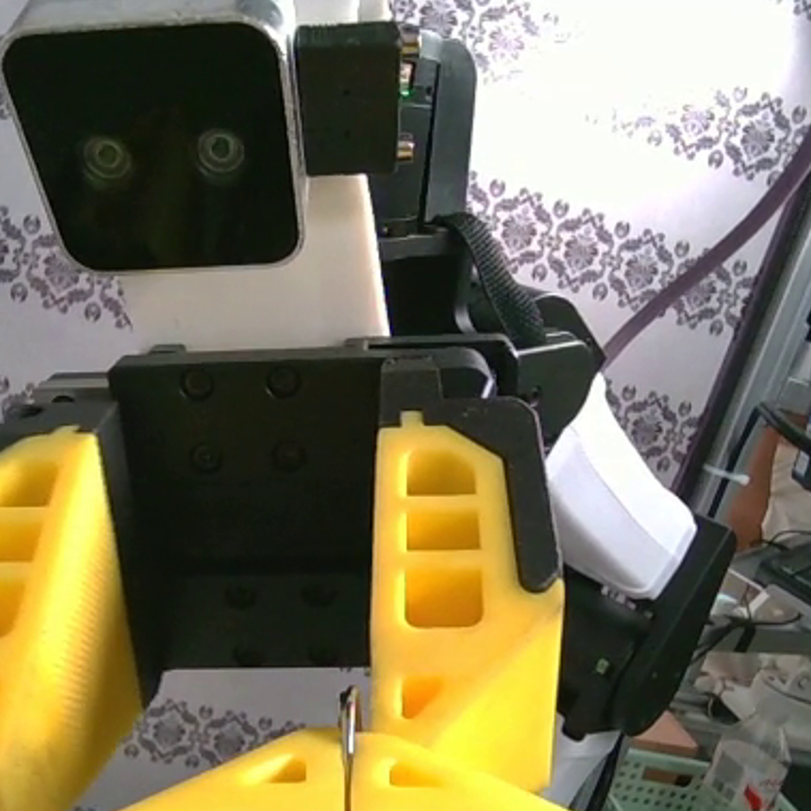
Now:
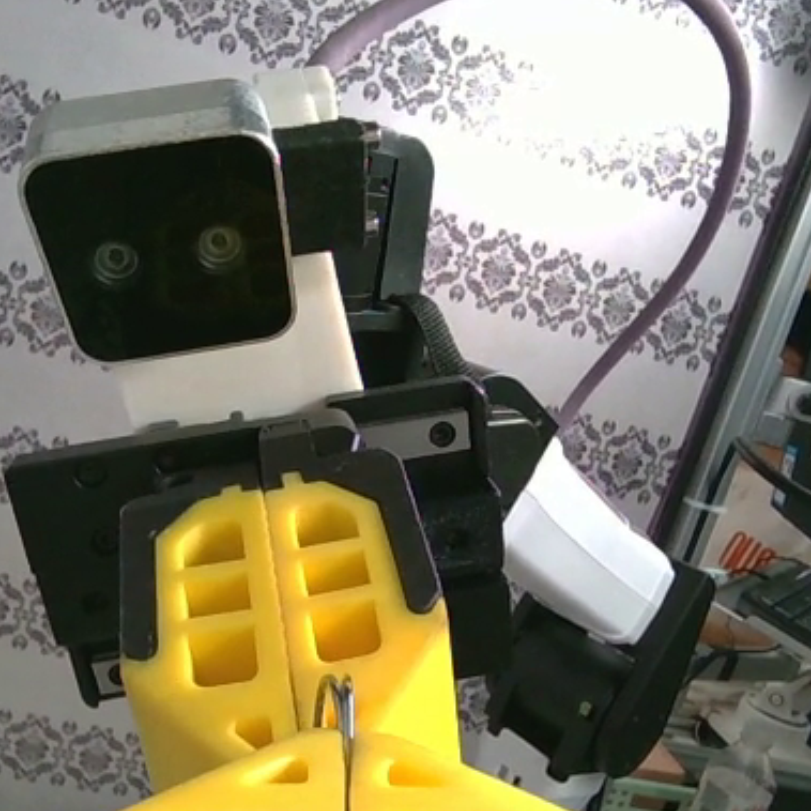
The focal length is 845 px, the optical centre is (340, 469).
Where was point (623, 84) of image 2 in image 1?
[651, 38]
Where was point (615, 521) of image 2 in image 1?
[645, 470]
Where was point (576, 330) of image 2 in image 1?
[597, 292]
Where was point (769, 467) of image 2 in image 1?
[794, 431]
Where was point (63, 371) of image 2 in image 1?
[76, 327]
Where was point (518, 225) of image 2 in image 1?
[540, 185]
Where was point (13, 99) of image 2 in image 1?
hidden
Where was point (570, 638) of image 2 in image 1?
[586, 595]
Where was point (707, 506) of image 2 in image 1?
[727, 474]
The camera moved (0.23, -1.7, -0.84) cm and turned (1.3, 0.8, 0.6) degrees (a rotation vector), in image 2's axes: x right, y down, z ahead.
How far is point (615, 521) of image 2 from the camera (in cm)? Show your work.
In image 1: (645, 470)
Lens distortion: small
Corrected for the turn = (645, 470) rotated by (-1.3, -0.8, -0.6) degrees = (632, 486)
Disparity in y = 486 - 521 = -35 px
Pixels from centre = 486 - 469 = 17 px
Depth = (focal length × move down - pixels from centre × move ahead) / disparity = (845 × (-1.7) - 17 × (-0.84)) / (-35) = (-1436.5 - (-14.28)) / (-35) = -1422.22 / (-35) = 40.6 cm
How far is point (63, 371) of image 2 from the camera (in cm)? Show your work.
In image 1: (76, 327)
Lens distortion: small
Corrected for the turn = (76, 327) rotated by (-1.3, -0.8, -0.6) degrees = (63, 349)
Disparity in y = 349 - 371 = -22 px
Pixels from centre = 349 - 469 = -120 px
Depth = (focal length × move down - pixels from centre × move ahead) / disparity = (845 × (-1.7) - (-120) × (-0.84)) / (-22) = (-1436.5 - 100.8) / (-22) = -1537.3 / (-22) = 69.9 cm
